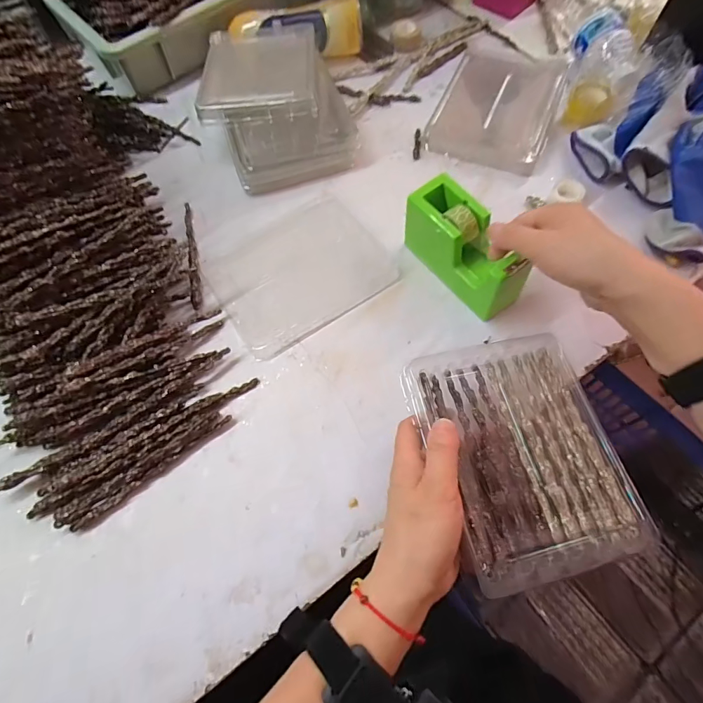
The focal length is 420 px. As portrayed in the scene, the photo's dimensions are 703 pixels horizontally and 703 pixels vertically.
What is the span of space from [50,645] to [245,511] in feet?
0.558

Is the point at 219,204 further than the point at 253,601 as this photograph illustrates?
Yes

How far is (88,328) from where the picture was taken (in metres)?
0.389

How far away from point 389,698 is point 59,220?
0.456 meters

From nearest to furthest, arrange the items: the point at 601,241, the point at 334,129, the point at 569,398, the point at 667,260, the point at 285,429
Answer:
the point at 601,241, the point at 569,398, the point at 285,429, the point at 667,260, the point at 334,129

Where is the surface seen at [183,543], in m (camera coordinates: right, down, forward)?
(-0.140, 0.160, 0.352)

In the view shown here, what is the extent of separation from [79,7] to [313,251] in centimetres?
48.8

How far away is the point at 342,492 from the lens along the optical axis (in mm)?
364

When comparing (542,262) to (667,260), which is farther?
(667,260)

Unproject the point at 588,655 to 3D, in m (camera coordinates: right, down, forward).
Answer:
(0.325, 0.417, 0.578)

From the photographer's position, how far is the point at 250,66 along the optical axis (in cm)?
53.1

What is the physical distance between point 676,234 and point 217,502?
1.700 ft

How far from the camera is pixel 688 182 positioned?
1.406 feet

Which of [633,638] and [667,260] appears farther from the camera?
[633,638]

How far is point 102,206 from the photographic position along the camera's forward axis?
15.61 inches

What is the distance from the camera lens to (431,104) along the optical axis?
1.870 feet

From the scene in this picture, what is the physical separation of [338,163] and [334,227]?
0.096 metres

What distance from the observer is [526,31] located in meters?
0.631

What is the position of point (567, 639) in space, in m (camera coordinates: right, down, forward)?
(0.302, 0.402, 0.589)

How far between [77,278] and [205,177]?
0.710 feet

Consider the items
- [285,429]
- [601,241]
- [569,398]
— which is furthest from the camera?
[285,429]

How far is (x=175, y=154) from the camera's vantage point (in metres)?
0.560

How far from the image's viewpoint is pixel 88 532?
1.164 ft
